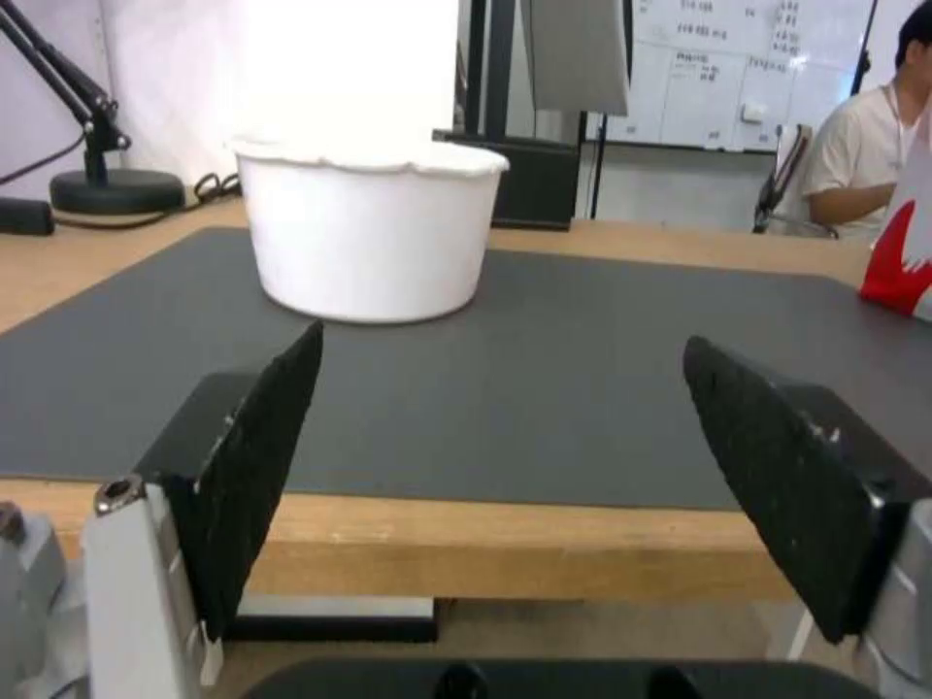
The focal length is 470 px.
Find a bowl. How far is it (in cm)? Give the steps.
Location: (369, 232)
Opposite edges: (249, 229), (489, 229)
Span in the image = 489 − 249 = 240 px
Real span ≈ 18.9 cm
Depth = focal length × real span ÷ span in the image = 470 × 18.9 ÷ 240 = 37.0 cm
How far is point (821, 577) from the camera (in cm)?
8.1
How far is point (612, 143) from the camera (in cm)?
278.6
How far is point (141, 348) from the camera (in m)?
0.309
